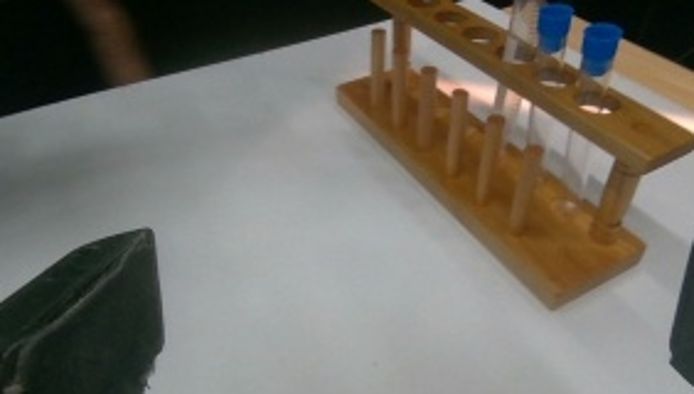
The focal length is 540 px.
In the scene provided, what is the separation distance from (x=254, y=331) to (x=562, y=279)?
6.26 inches

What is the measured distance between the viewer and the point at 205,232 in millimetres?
326

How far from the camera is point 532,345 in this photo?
257 millimetres

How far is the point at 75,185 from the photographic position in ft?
1.20

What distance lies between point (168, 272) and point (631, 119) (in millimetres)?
254

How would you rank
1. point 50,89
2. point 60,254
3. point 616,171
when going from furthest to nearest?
point 50,89 > point 60,254 > point 616,171

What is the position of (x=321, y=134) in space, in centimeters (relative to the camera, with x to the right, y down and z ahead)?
(-1.9, -4.6, 40.2)

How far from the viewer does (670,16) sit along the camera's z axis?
52.65 inches

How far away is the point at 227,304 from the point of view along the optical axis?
0.933 ft

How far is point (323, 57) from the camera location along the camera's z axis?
0.50 m

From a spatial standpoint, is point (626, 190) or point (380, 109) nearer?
point (626, 190)

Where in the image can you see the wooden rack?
(505, 173)

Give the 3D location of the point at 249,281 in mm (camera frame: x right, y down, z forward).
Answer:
(-53, 47, 296)

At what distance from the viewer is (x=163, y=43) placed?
118.9cm

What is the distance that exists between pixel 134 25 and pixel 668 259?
1.14 meters

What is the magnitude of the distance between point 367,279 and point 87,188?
0.20m

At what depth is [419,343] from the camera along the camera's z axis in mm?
261

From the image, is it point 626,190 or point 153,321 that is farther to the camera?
point 626,190
